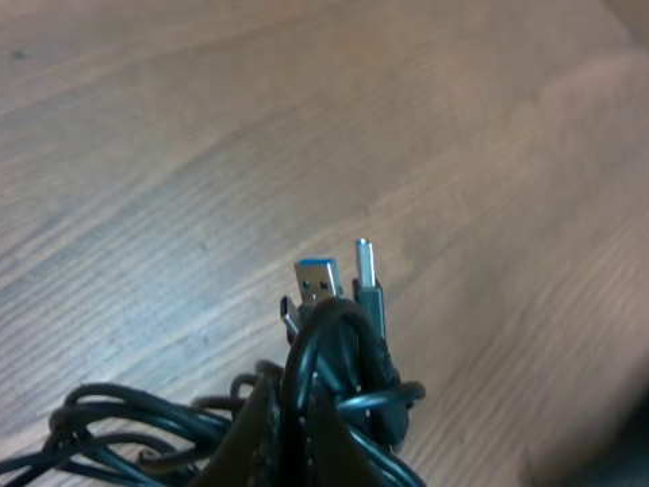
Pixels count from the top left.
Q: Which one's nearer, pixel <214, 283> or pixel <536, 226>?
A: Pixel <214, 283>
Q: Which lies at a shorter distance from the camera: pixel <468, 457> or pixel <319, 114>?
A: Pixel <468, 457>
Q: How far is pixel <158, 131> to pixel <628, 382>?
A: 49.2 centimeters
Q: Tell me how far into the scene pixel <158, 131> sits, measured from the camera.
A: 36.6 centimeters
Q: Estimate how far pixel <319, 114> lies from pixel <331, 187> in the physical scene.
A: 7.9 centimeters
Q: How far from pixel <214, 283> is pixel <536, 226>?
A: 33.3 centimeters
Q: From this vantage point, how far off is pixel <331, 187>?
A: 40.3 centimeters
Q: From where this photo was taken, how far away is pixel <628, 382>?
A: 43.5 centimeters
